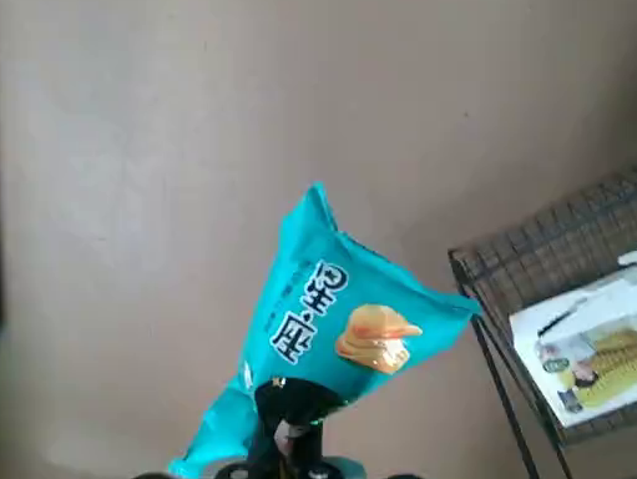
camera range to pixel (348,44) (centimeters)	37.1
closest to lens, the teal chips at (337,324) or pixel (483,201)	teal chips at (337,324)
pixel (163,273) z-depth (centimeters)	46.4
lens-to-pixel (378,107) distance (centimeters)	38.2
